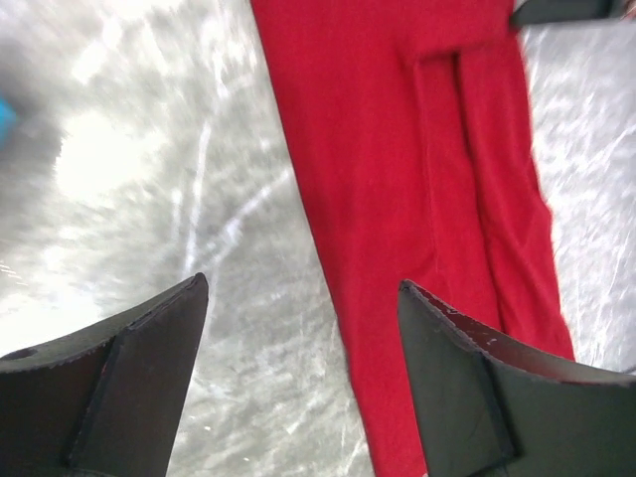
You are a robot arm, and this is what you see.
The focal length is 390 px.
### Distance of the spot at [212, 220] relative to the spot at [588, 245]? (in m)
Approximately 0.438 m

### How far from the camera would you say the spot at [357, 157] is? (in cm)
Approximately 30.7 cm

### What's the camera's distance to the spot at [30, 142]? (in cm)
Approximately 22.4 cm

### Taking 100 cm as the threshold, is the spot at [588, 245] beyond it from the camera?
Nope

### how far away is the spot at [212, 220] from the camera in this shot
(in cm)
Approximately 27.2 cm

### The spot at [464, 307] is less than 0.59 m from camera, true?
Yep

